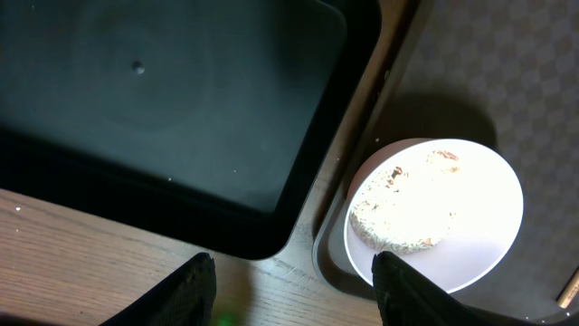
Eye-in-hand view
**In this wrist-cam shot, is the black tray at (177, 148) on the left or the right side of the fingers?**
Left.

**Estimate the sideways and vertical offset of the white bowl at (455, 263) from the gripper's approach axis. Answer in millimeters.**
Right by 128 mm, then down by 97 mm.

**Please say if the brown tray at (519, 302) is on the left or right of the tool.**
Right.

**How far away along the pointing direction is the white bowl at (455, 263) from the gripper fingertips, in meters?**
Roughly 0.10 m.

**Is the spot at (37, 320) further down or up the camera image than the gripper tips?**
Down.

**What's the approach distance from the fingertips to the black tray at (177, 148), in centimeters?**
Roughly 13 cm.

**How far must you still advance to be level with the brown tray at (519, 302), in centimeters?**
Roughly 13 cm.

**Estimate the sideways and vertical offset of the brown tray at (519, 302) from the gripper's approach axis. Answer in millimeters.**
Right by 223 mm, then down by 175 mm.

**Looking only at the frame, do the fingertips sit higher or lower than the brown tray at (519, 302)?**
Higher.

